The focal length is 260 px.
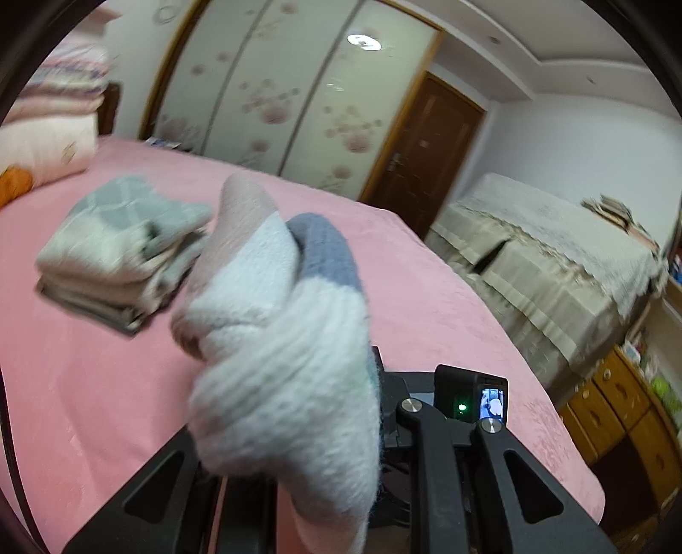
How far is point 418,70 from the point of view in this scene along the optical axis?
1.558 metres

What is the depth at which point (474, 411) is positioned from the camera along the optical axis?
0.115 meters

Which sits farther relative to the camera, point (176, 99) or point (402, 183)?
point (402, 183)

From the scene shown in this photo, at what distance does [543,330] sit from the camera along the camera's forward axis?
90.1 centimetres

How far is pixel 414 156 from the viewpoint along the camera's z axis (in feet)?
8.439

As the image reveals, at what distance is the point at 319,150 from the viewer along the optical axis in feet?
6.244

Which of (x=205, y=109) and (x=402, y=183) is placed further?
(x=402, y=183)

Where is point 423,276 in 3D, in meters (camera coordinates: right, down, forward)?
(0.248, -0.037, 0.759)

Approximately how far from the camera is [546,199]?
1.220 metres

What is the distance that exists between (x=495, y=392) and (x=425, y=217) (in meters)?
3.117

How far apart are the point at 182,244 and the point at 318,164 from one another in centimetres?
189.1

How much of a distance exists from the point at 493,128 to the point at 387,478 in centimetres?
337.0

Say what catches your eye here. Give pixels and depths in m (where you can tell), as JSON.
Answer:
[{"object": "bunched knit garment", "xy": [277, 341]}, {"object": "pink bed", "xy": [107, 405]}, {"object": "covered bench", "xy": [554, 239], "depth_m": 1.043}]

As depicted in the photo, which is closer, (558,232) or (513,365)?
(513,365)

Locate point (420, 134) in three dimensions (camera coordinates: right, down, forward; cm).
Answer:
(87.9, -169.0, 243.5)

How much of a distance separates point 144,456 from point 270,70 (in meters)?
2.319

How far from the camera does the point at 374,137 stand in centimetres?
188.5

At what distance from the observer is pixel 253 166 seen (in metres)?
1.902
